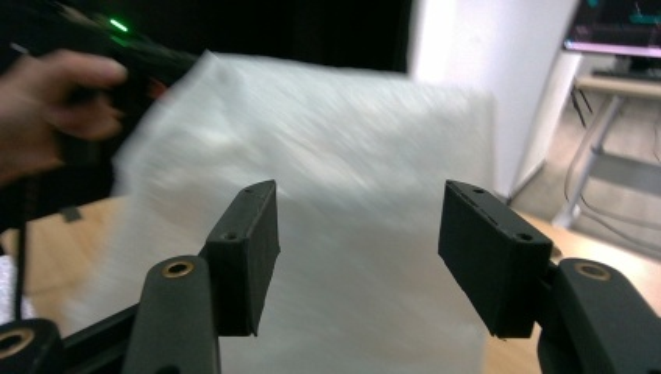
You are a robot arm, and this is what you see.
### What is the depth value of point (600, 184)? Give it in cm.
217.8 centimetres

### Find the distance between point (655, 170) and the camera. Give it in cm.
147.3 centimetres

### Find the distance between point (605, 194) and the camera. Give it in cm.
206.1 centimetres

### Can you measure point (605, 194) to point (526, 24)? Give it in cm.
124.4 centimetres

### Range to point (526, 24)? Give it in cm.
152.1 centimetres

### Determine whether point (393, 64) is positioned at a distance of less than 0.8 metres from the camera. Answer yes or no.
no

